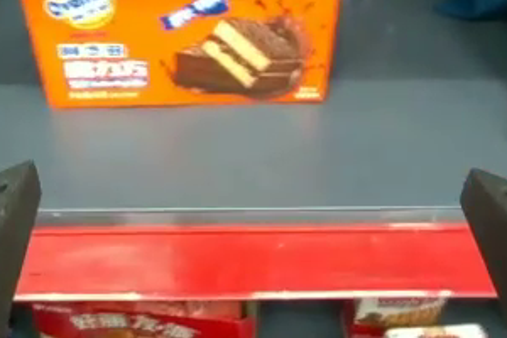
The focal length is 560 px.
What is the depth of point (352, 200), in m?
0.30
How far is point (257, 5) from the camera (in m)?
0.32
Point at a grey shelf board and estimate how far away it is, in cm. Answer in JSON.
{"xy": [370, 154], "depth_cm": 33.1}
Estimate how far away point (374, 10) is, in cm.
47.5
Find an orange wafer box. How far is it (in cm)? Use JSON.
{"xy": [181, 10], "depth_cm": 31.9}
